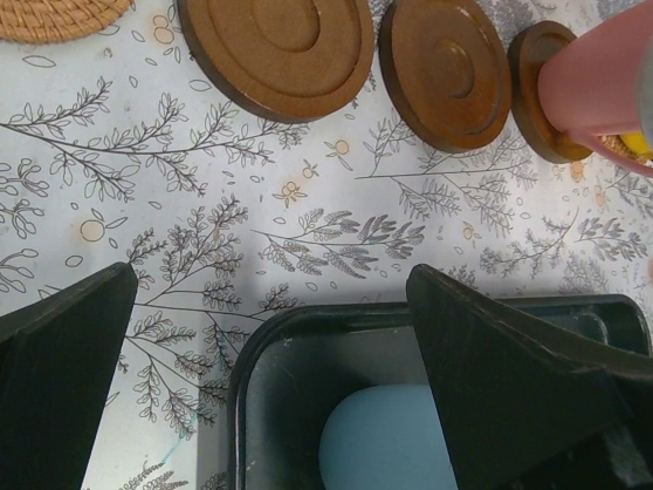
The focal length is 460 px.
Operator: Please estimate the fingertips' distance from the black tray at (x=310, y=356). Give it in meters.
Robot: About 0.090 meters straight-line.
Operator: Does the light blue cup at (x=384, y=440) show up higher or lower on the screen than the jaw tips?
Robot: The light blue cup at (x=384, y=440) is lower in the camera image.
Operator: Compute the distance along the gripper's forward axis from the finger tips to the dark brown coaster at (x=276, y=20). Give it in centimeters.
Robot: That'd be 14.1 centimeters.
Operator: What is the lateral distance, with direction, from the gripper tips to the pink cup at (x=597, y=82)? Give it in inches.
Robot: I'd say 8.2 inches to the right.
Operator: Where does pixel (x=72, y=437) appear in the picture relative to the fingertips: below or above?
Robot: Pixel (x=72, y=437) appears below the fingertips in the picture.
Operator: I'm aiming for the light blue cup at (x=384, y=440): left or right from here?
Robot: For the light blue cup at (x=384, y=440), it's right.
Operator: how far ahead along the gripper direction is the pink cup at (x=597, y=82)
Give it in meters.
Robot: Approximately 0.172 meters.
